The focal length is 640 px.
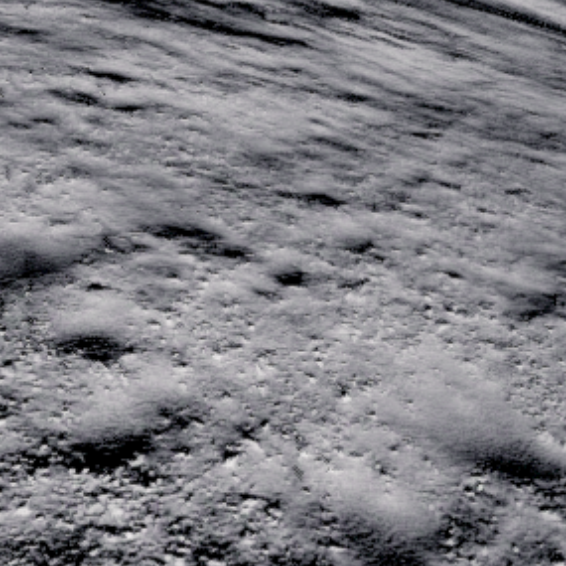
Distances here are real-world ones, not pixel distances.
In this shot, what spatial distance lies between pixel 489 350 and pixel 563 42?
24.5 metres

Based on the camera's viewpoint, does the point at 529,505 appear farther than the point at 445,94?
No

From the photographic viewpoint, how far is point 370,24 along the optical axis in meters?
17.9

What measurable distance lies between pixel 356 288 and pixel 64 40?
280 inches

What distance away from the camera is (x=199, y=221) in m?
7.49

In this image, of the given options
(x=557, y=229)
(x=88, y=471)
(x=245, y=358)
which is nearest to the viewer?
(x=88, y=471)

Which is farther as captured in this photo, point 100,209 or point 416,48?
point 416,48

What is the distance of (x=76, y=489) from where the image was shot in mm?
4778

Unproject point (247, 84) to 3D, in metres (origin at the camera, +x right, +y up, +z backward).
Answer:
(-0.66, 3.67, -11.22)

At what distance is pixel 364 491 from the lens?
544cm

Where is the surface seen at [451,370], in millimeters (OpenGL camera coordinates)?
(1721, -835, -6781)

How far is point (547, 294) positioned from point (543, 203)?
2.99 meters

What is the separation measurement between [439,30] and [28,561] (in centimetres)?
2011

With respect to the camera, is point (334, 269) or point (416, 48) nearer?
point (334, 269)

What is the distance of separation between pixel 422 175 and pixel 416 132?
1.96 metres

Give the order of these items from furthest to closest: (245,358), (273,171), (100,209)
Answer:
(273,171), (100,209), (245,358)

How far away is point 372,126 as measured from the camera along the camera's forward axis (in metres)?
11.5

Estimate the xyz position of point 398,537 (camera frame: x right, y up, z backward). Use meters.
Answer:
(0.87, -1.86, -5.24)

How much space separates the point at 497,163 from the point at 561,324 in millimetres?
4675

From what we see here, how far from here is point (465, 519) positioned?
18.1ft

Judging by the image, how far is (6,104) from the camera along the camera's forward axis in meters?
8.36

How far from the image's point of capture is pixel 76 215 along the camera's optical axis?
23.0ft

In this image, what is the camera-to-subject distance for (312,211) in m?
8.40
